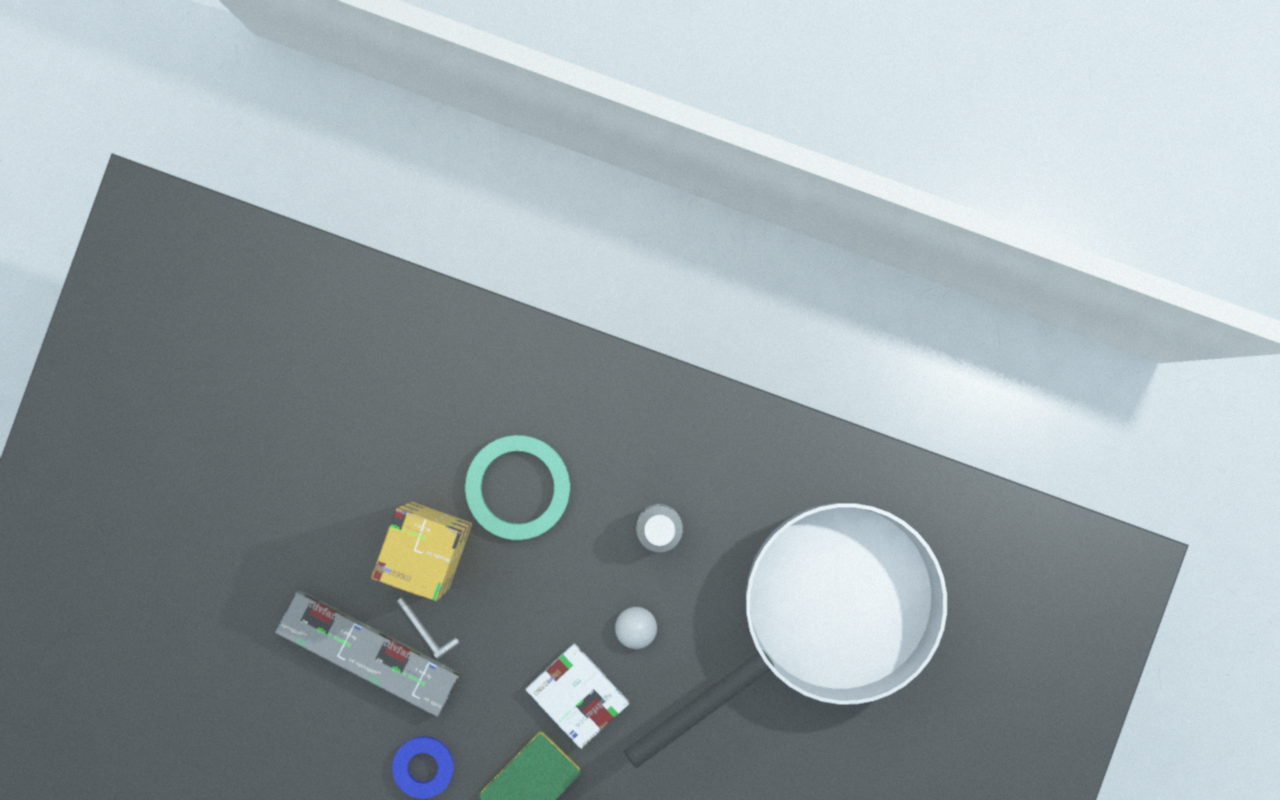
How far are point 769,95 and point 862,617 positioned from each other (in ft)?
3.15

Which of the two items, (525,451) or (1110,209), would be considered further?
(1110,209)

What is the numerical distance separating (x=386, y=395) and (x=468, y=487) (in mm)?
130

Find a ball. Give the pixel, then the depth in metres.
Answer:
(636, 627), 3.413 metres

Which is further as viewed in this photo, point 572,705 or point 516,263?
point 516,263

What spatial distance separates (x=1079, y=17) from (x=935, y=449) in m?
0.57

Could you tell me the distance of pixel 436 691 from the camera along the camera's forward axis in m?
3.42

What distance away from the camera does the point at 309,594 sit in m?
3.46

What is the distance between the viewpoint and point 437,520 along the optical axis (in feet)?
10.76

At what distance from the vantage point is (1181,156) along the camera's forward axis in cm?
419.3

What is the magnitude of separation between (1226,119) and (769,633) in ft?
3.69

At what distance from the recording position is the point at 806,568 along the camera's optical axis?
3451 mm

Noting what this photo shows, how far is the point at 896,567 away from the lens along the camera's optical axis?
11.324 ft

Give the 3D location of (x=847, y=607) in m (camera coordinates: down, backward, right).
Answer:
(0.214, -3.451, 0.214)

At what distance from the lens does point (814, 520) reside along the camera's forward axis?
3452mm

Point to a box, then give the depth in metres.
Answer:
[367,653], 3.416 metres

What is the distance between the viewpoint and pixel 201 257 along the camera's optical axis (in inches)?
136.06

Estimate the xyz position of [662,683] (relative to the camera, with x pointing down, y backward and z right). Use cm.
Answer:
(29.3, -345.5, 2.3)
